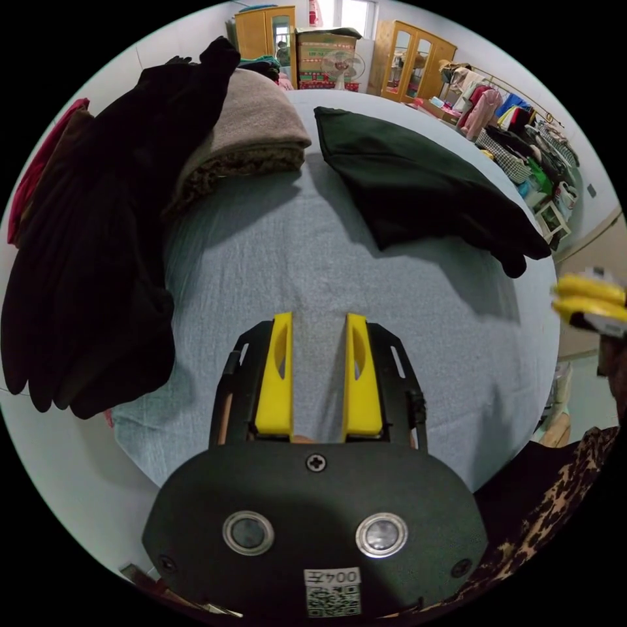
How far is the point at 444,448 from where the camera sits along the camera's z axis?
0.139 m

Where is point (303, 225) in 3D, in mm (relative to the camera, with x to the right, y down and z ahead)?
(-13, -107, 195)

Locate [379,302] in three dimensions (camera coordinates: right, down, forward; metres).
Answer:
(0.063, -0.016, 0.173)

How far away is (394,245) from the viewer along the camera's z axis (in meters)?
0.189

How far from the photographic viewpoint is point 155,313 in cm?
9.1

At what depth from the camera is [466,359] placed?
0.160 m

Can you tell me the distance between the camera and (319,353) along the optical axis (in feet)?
0.534

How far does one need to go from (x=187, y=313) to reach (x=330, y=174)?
0.263 meters

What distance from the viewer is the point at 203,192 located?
7.54 inches

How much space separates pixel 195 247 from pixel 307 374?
0.198 meters

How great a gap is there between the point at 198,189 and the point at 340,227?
7.63 inches

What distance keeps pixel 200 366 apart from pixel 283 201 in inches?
8.39

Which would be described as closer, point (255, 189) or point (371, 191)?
point (371, 191)

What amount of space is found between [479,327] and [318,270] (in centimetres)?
20.2

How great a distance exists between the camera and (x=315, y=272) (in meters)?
0.180

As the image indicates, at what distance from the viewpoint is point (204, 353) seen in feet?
0.528

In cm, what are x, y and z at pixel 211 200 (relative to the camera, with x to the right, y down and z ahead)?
(-14.9, -17.0, 20.8)

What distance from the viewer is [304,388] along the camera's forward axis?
6.12 inches

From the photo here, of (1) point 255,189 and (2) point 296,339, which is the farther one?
(1) point 255,189

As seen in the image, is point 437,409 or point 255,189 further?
point 255,189

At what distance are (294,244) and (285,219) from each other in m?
0.040
